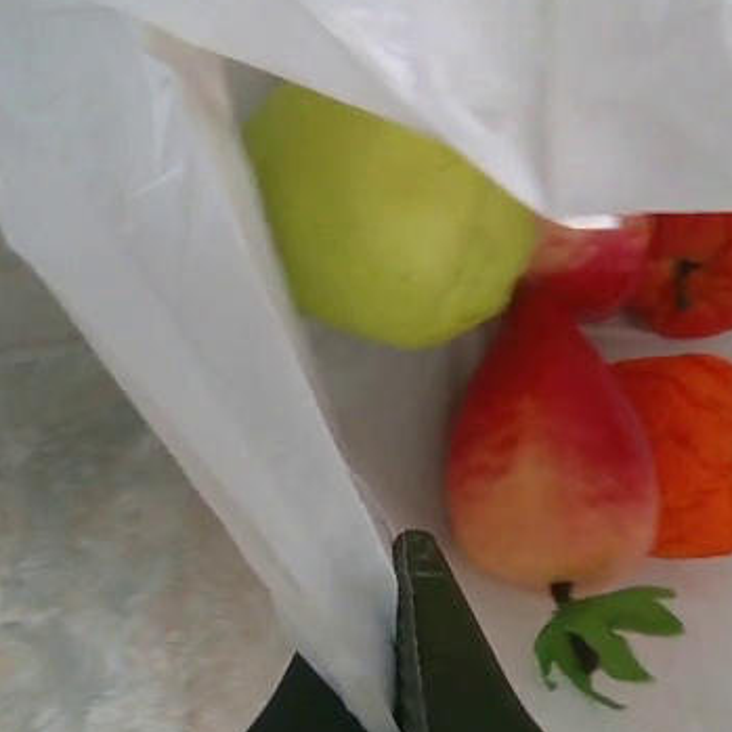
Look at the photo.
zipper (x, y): not in frame
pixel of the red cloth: red cloth not found
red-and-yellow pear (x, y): 548,458
